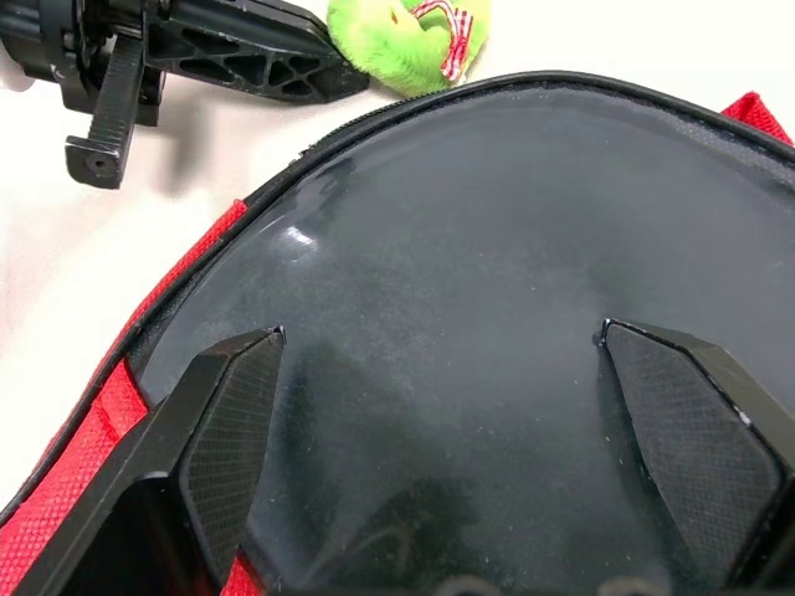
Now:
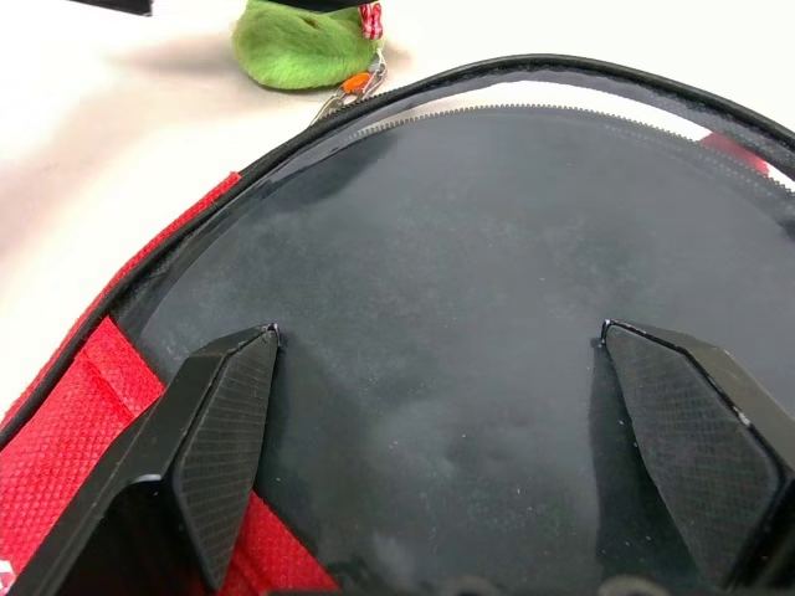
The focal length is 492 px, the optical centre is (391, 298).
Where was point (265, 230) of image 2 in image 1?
[271, 256]
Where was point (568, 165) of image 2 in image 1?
[568, 163]
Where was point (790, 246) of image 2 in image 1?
out of view
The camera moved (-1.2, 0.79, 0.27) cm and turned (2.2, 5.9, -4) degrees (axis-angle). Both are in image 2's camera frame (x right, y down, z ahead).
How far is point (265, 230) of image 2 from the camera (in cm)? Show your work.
In image 1: (271, 256)
Lens distortion: small
Without the rotation = (271, 256) rotated by (-2.2, -5.9, 4) degrees = (219, 264)
Disparity in x = 219 - 265 = -46 px
Pixels from centre = 219 - 391 = -172 px
Depth = (focal length × move right - pixels from centre × move ahead) / disparity = (492 × (-1.2) - (-172) × 0.27) / (-46) = (-590.4 - (-46.44)) / (-46) = -543.96 / (-46) = 11.8 cm
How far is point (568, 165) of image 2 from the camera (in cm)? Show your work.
In image 1: (568, 163)
Lens distortion: small
Without the rotation = (568, 163) rotated by (-2.2, -5.9, 4) degrees = (519, 197)
Disparity in x = 519 - 568 = -49 px
Pixels from centre = 519 - 391 = 128 px
Depth = (focal length × move right - pixels from centre × move ahead) / disparity = (492 × (-1.2) - 128 × 0.27) / (-49) = (-590.4 - 34.56) / (-49) = -624.96 / (-49) = 12.8 cm
